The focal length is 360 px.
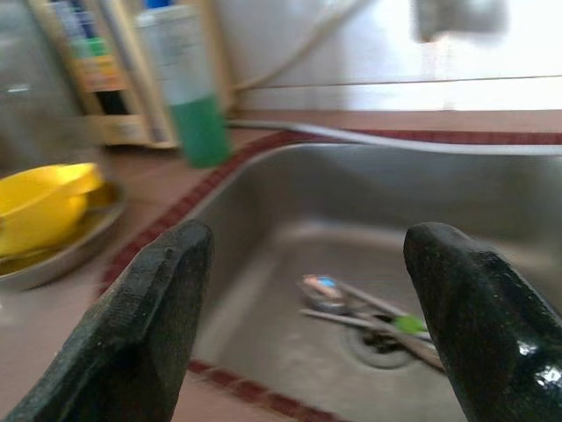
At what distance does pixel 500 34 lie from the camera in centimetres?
38.2

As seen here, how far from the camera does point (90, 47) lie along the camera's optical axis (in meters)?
0.41

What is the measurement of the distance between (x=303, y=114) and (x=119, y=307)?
0.49 m

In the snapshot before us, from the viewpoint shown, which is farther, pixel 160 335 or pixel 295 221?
pixel 295 221

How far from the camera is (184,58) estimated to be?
1.200 feet

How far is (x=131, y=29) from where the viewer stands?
1.213 ft

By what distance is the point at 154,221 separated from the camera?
1.162ft

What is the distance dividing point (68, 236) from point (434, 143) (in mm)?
389

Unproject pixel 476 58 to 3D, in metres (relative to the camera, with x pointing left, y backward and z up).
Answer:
(-0.226, -0.404, 0.171)

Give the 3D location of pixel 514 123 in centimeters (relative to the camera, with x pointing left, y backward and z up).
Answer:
(-25.9, -38.8, 9.3)

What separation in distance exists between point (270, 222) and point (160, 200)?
0.16 m

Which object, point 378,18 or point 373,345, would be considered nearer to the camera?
point 373,345

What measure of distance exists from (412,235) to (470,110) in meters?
0.41

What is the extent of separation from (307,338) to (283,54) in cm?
37.7

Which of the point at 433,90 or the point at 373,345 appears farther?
the point at 433,90

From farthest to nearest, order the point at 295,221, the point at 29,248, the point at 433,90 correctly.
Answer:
the point at 295,221 → the point at 433,90 → the point at 29,248

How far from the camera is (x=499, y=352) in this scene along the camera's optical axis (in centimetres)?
6.2

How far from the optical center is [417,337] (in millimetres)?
363

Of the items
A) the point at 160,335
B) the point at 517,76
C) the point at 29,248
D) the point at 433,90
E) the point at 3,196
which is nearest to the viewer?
the point at 160,335

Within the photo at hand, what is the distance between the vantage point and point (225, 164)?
43.5 cm

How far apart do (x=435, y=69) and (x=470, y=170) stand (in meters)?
0.14

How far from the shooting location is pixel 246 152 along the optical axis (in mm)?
459

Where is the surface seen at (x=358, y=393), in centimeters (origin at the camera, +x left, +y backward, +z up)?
(-7.6, -33.8, -17.9)
